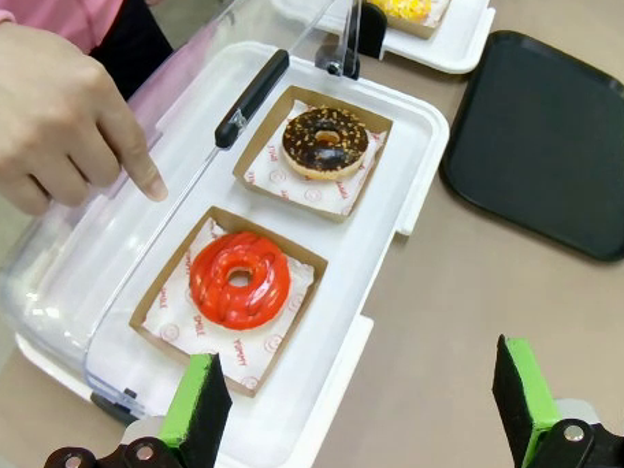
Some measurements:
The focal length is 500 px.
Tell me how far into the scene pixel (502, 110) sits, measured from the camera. about 608 millimetres
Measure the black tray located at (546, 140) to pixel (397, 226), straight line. about 266 millimetres
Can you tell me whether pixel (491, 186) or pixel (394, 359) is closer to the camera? pixel (394, 359)
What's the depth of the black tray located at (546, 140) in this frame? about 588 millimetres
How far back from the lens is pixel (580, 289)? about 491 millimetres
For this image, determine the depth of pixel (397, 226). about 489 millimetres
